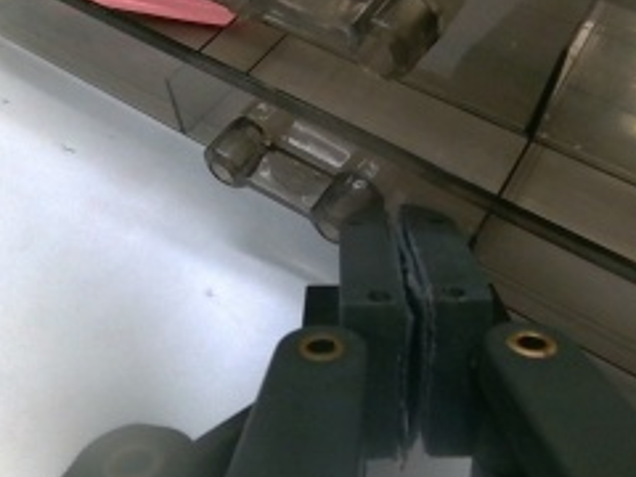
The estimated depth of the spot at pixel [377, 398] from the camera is 2.7 in.
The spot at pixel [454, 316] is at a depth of 2.7 in.
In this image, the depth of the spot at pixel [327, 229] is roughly 3.9 in.
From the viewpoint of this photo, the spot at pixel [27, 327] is 4.7 in away.
